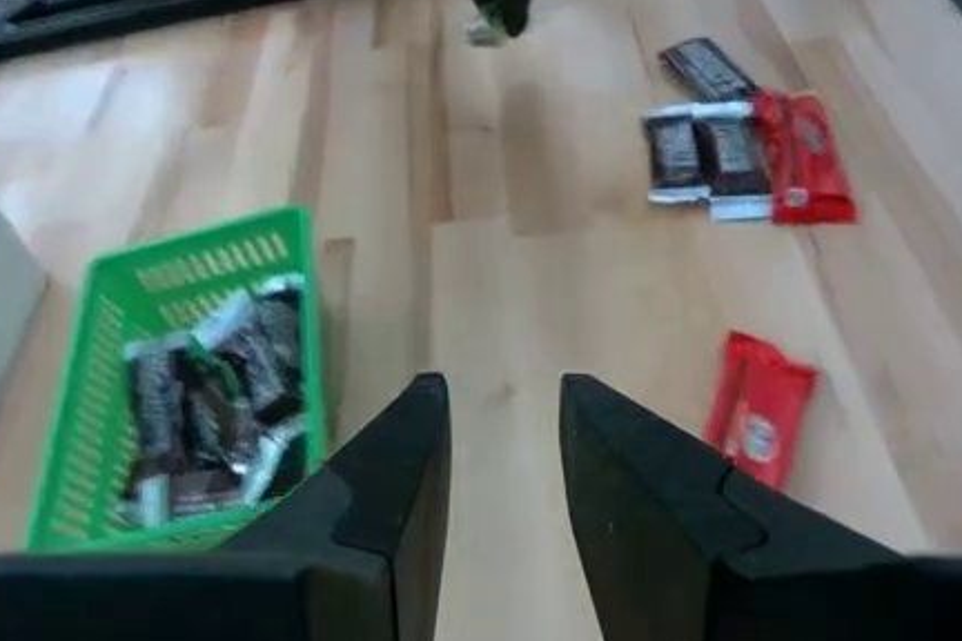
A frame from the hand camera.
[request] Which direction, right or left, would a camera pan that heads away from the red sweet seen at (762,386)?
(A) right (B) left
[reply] B
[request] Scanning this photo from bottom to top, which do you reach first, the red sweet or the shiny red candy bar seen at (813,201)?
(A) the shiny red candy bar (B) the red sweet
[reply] B
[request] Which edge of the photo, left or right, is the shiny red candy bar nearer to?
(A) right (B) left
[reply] A
